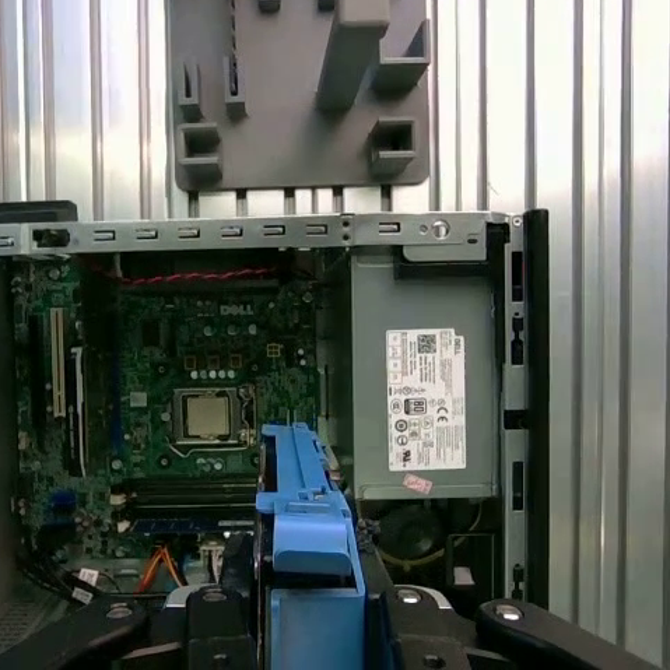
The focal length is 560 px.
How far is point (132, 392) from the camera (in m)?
0.444
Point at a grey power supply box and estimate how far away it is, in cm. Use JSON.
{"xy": [420, 376], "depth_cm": 30.2}
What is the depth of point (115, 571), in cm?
44.0
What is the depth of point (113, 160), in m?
0.450
